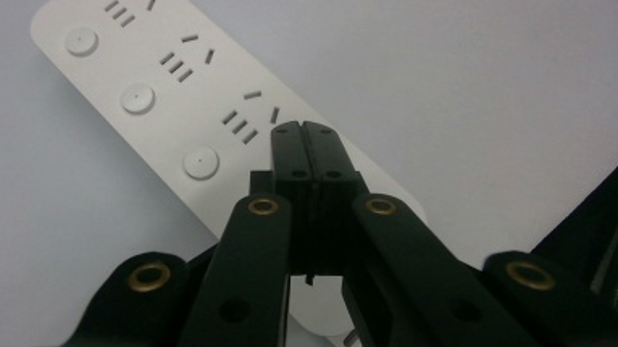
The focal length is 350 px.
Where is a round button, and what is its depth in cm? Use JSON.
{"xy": [200, 160], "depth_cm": 14.7}
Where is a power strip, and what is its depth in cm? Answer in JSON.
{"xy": [194, 102], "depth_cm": 15.6}
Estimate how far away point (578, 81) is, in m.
0.188
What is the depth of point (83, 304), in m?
0.163
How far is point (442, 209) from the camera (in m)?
0.170
